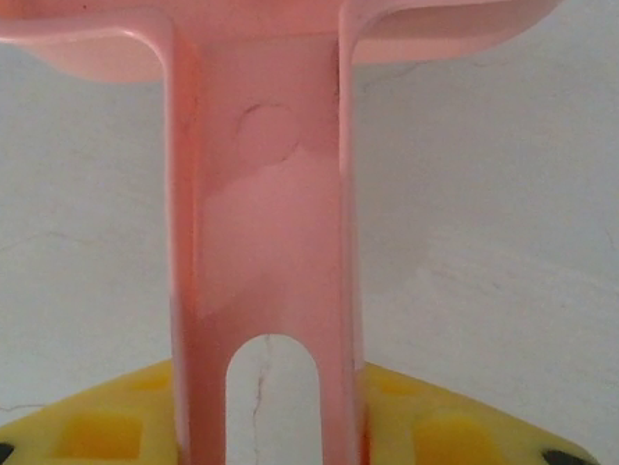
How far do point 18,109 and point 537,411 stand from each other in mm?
235

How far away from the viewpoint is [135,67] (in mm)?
86

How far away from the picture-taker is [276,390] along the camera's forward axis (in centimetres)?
19.4

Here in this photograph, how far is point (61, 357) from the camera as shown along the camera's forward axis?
200 millimetres

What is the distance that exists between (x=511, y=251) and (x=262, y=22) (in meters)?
0.13

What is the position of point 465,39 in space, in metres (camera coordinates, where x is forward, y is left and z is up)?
(0.089, -0.025, 0.031)

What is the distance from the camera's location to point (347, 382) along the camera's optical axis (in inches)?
2.98

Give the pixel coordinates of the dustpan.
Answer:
(35, 13)

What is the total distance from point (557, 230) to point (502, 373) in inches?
2.16

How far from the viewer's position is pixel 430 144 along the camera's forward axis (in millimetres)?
214

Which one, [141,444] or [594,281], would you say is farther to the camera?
[594,281]

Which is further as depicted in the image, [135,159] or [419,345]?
[135,159]

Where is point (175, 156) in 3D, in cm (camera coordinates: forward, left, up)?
(7.2, 1.8, 1.0)

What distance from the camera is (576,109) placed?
21.4 centimetres

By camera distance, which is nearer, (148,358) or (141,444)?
(141,444)

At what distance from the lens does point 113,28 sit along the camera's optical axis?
73 mm

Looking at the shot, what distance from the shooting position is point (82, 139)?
22.2cm

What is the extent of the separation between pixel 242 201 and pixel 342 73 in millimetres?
23
